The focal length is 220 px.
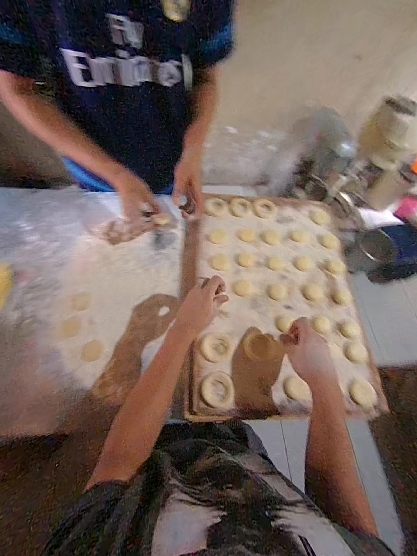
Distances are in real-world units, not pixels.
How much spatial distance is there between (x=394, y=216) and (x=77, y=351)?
7.190 feet

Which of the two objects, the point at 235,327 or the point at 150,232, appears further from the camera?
the point at 150,232

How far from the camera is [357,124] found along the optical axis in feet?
5.14

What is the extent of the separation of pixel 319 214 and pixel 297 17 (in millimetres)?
1535

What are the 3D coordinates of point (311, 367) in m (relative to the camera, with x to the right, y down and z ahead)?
(0.181, 0.157, 0.387)

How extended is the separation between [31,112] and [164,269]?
0.45 m

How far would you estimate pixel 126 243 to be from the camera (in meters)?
0.63

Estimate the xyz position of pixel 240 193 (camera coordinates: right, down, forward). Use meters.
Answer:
(0.300, -0.778, 2.035)

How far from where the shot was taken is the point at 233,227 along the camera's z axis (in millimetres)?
620

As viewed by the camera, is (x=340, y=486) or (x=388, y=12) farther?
(x=388, y=12)

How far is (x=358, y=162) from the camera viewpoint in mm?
1599

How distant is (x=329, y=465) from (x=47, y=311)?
2.115 feet

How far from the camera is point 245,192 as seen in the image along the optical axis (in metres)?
2.02

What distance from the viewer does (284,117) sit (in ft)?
5.36

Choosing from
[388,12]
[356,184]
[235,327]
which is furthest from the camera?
[356,184]

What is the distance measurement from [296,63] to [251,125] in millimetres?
430

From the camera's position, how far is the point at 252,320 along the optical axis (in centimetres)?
53.4

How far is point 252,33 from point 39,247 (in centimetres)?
181.1

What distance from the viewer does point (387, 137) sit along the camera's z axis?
4.495 feet

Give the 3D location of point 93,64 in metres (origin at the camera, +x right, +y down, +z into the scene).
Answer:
(-0.229, -0.426, 0.437)

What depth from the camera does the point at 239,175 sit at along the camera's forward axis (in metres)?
1.94

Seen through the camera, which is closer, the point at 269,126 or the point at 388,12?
the point at 388,12

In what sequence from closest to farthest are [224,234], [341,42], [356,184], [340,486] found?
[340,486], [224,234], [341,42], [356,184]
